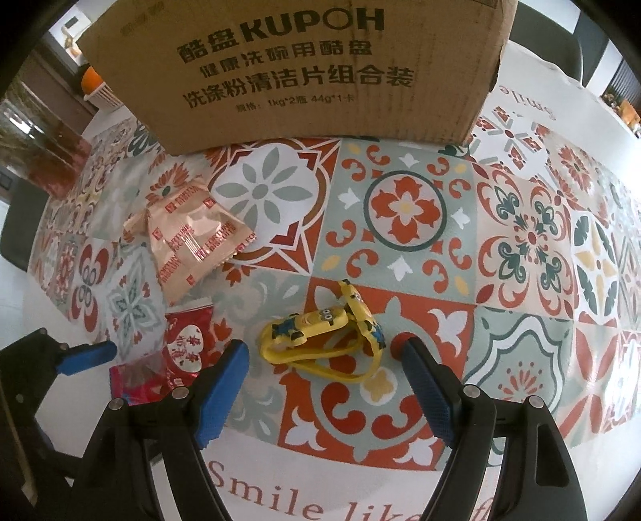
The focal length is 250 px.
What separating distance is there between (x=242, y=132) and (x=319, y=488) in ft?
0.776

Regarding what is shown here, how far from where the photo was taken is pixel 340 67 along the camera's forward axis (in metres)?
0.091

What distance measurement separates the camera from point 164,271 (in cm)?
12.2

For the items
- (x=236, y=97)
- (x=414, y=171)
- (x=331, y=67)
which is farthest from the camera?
(x=414, y=171)

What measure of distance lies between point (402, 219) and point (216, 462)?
0.194m

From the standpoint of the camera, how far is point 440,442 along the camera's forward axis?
0.104 meters

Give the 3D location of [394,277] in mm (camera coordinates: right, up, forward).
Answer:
(37, -1, 128)

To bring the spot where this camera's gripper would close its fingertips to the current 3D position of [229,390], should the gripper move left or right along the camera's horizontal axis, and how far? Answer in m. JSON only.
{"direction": "left", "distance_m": 0.041}

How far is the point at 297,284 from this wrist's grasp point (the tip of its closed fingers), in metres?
0.036

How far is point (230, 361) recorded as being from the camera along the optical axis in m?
0.096

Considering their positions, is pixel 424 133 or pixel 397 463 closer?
pixel 397 463

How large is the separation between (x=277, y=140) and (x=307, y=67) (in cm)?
7.2

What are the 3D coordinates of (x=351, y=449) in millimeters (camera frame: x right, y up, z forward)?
(15, -95, 110)

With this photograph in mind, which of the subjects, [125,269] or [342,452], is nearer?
[342,452]

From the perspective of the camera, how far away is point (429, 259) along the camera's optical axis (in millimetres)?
128

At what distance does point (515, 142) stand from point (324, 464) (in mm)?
272

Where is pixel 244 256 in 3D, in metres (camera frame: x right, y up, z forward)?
(-0.048, 0.012, 0.143)

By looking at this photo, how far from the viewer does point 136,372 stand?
114mm

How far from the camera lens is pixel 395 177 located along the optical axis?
141 millimetres

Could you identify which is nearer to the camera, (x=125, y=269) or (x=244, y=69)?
(x=244, y=69)

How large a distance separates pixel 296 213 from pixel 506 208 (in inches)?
5.51

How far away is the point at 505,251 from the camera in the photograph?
12.2 centimetres

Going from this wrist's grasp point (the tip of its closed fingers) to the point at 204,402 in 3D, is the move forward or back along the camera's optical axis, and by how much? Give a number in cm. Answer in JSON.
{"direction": "back", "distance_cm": 5.9}

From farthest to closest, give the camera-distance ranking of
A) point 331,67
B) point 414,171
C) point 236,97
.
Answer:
point 414,171, point 236,97, point 331,67

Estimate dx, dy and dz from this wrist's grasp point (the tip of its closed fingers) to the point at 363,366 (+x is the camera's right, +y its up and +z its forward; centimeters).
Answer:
(1.9, -1.0, -0.8)

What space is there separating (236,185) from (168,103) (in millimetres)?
81

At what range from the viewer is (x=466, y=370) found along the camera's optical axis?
11.2 cm
